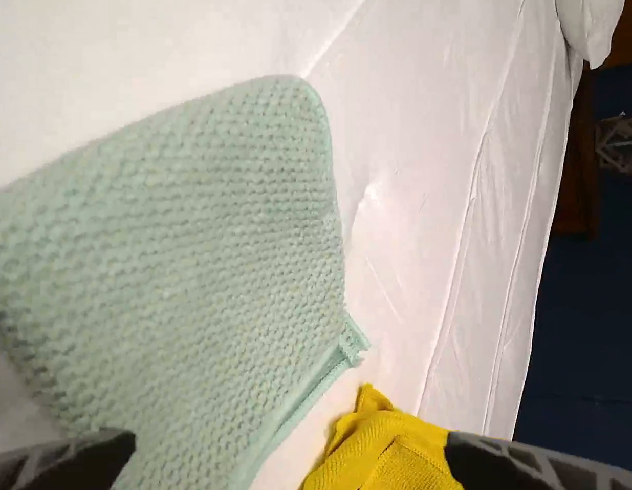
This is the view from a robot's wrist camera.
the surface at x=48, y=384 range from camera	12.7 centimetres
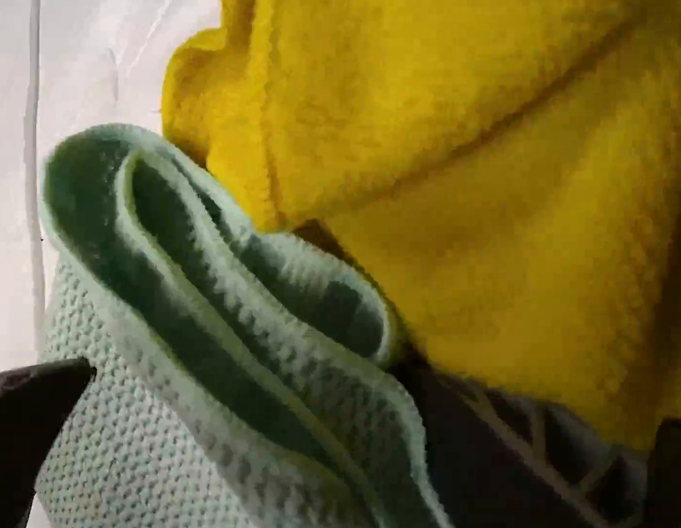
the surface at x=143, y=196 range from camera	11.1 centimetres
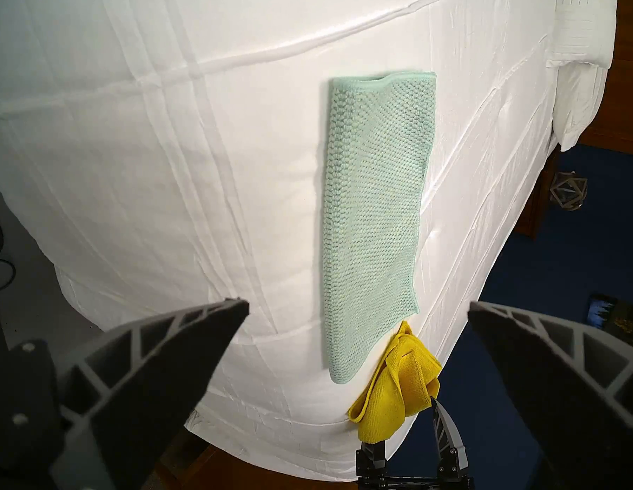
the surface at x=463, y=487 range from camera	33.3 centimetres
